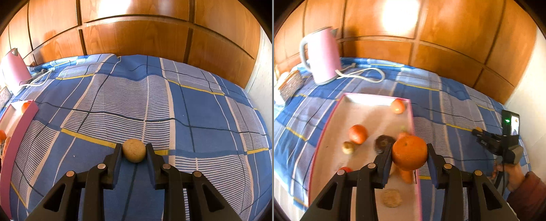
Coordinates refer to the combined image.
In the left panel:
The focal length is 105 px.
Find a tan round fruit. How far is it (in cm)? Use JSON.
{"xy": [134, 150], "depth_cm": 10.6}
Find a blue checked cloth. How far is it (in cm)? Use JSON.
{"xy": [195, 110], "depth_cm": 16.4}
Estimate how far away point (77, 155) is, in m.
0.116
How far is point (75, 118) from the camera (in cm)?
15.8
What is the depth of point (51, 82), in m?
0.246
